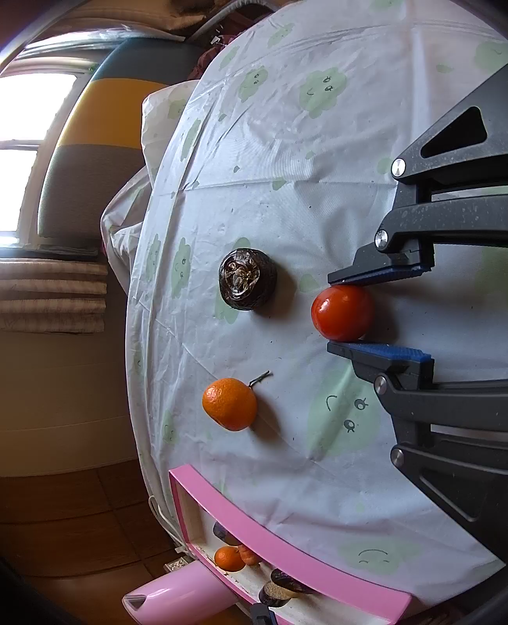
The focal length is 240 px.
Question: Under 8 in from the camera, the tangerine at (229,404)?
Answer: Yes.

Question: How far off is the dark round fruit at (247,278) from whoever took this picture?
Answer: 5.7 in.

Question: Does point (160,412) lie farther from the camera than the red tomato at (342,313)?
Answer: Yes.

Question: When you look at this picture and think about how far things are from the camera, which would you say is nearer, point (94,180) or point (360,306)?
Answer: I'd say point (360,306).

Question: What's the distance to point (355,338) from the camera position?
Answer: That's 4.3 in.

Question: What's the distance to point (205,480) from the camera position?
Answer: About 8.9 in.

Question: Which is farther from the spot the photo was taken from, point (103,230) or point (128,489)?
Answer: It's point (128,489).

